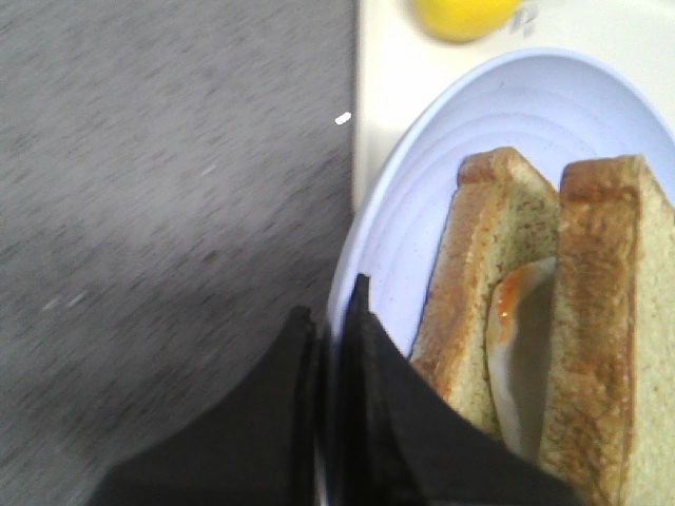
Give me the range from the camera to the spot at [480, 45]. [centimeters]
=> I'd say 36.3 centimeters.
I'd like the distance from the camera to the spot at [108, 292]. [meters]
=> Its depth is about 0.226 meters.
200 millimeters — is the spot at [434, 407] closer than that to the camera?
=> yes
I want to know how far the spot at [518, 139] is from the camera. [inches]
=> Close to 7.9 inches.
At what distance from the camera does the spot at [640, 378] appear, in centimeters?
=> That's 12.9 centimeters.
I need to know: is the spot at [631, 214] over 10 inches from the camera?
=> no
